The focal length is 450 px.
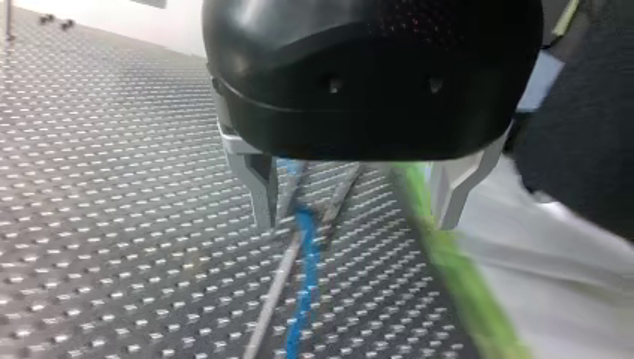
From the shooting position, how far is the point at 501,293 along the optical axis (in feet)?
1.496

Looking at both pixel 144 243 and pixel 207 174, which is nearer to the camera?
pixel 144 243

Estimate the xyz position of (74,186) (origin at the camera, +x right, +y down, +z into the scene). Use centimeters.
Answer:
(-20.7, -0.6, 38.2)

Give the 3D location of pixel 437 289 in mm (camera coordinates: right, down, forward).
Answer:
(108, 90, 426)

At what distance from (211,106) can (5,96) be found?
236 millimetres

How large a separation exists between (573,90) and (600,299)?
15.37 inches

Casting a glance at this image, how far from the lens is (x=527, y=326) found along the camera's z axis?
42.3 centimetres

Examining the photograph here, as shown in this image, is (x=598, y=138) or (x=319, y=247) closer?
(x=319, y=247)

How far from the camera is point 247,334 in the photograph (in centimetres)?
30.7

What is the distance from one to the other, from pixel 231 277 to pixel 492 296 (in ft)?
0.851

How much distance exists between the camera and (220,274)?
347 mm

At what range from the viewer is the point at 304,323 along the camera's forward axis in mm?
332

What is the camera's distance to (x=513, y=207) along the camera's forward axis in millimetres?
730

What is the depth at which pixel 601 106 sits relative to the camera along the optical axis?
2.385ft

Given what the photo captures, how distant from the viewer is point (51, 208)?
34.8 cm

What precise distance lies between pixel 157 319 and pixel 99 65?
46.2 cm

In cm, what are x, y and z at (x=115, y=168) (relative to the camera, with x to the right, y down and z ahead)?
(-19.2, -2.4, 42.5)

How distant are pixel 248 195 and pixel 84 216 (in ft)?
0.498

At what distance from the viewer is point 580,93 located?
2.471ft

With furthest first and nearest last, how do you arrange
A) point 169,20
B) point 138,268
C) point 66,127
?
point 169,20
point 66,127
point 138,268

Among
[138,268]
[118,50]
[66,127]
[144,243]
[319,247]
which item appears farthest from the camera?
[118,50]

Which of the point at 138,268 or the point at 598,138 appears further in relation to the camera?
the point at 598,138

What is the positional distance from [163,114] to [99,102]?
0.232 ft
